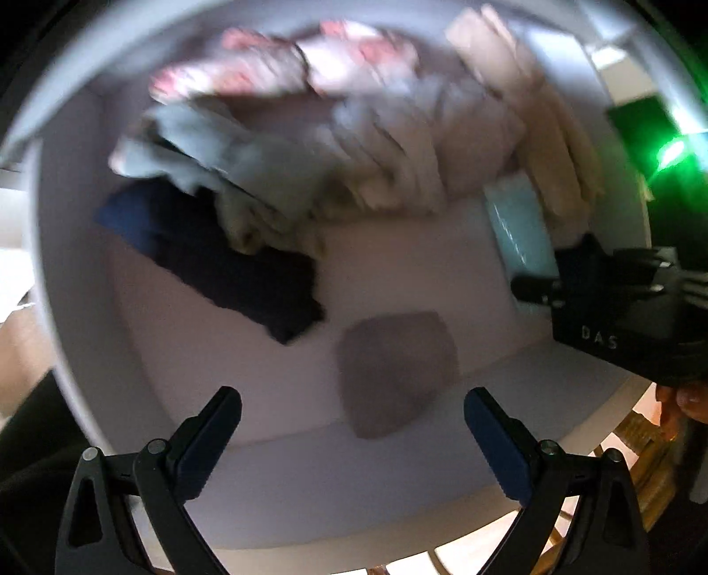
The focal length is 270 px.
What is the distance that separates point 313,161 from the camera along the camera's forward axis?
119 millimetres

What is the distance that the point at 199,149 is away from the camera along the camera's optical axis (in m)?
0.104

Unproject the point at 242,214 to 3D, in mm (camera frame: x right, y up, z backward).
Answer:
(-52, 43, -116)

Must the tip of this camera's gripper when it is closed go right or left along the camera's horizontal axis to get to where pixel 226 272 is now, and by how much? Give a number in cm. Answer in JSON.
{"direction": "left", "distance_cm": 6.5}

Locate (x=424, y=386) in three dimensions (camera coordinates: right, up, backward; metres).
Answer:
(0.055, -0.061, -0.194)

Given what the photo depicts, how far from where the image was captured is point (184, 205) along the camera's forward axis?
0.114 metres

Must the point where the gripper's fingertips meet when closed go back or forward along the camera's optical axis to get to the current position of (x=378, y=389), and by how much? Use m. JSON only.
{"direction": "forward", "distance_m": 0.061}

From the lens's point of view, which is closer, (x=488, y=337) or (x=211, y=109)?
(x=211, y=109)

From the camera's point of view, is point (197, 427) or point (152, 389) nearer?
point (197, 427)

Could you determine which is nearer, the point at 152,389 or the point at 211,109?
the point at 211,109

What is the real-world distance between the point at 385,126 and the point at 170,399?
0.253m

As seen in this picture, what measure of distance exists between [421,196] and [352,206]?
0.043 meters

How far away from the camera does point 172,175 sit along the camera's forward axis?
106 mm

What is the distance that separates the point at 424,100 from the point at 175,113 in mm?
140

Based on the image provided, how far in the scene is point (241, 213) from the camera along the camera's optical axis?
116 millimetres

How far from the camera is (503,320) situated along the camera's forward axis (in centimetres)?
19.4

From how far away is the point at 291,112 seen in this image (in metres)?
0.150

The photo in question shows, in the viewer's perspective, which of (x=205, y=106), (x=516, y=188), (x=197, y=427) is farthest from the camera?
(x=516, y=188)

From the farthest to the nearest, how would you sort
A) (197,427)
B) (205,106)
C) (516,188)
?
(516,188) → (205,106) → (197,427)

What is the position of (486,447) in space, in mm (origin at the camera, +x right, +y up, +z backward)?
(47, -50, -77)

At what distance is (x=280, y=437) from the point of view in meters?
0.193

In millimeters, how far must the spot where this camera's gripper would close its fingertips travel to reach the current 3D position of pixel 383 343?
63

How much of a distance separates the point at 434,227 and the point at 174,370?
229mm

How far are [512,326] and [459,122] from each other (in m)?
0.159

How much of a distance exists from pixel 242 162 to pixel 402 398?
0.185 metres

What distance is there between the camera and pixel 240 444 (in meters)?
0.192

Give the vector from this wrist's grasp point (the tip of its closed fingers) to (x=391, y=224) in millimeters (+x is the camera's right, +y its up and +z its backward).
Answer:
(27, 90, -48)
